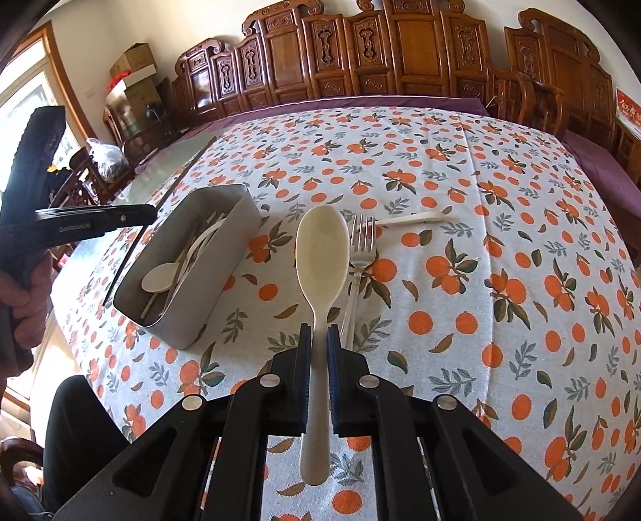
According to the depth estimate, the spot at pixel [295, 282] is 10 inches from the camera.
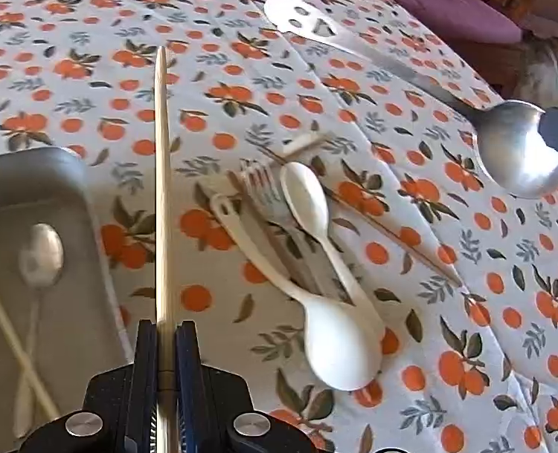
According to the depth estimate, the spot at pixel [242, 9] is 23 inches from the camera.
